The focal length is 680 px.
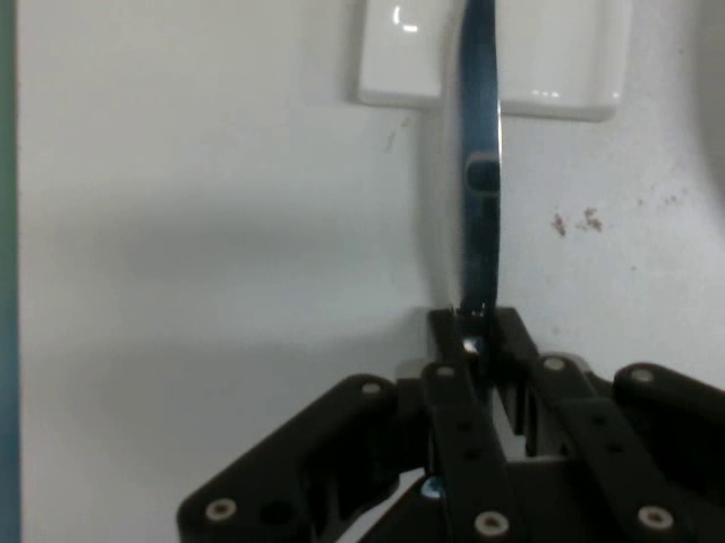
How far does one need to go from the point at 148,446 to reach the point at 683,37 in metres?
0.205

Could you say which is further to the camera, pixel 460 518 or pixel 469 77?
pixel 469 77

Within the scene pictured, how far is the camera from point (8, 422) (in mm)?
230

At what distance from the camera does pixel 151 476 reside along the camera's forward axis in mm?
222

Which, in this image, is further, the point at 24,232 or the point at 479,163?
the point at 24,232

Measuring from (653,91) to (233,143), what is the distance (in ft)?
0.413

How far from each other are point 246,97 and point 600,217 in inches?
4.47

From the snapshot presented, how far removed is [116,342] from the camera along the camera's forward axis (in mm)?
221

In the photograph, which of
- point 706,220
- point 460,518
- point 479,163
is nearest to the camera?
point 460,518

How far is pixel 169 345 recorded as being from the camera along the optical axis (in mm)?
219

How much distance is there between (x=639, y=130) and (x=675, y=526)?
0.142 metres

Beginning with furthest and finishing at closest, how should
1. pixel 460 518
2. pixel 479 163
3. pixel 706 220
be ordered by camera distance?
pixel 706 220 → pixel 479 163 → pixel 460 518

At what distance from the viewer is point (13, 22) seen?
8.65 inches

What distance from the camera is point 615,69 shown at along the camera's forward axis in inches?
7.42

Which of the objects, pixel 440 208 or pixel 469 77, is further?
pixel 440 208

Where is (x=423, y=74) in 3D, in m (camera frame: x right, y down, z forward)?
(0.017, -0.056, 0.194)

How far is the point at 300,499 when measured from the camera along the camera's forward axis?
10.9 cm

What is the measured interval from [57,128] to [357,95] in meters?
0.096

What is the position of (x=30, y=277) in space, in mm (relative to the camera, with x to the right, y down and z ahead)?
(-107, 2, 222)

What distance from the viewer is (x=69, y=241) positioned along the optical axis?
220 millimetres

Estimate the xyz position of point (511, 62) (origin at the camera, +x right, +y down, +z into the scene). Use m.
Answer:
(0.041, -0.058, 0.191)

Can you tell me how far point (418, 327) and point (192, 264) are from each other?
0.074 m

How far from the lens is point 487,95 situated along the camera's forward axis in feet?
0.595
